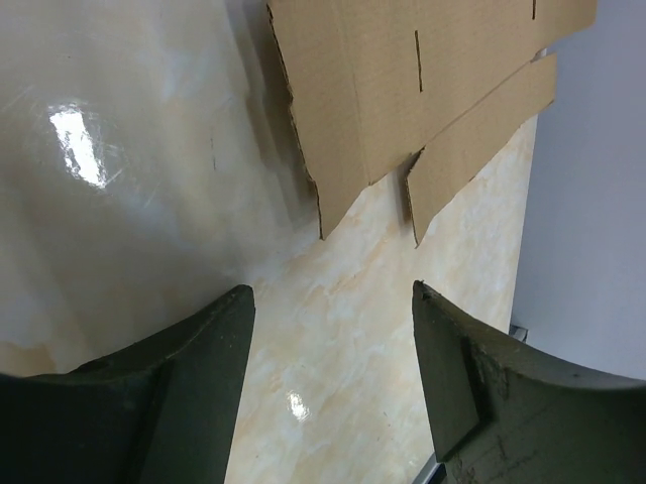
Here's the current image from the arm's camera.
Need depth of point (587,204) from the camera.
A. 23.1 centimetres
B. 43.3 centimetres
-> B.
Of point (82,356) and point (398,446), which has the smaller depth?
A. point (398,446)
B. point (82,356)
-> B.
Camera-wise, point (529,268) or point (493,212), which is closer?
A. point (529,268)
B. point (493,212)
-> B.
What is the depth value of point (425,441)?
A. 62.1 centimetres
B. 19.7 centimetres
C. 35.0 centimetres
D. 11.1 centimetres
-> C.
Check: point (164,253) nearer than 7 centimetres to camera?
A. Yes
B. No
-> B.
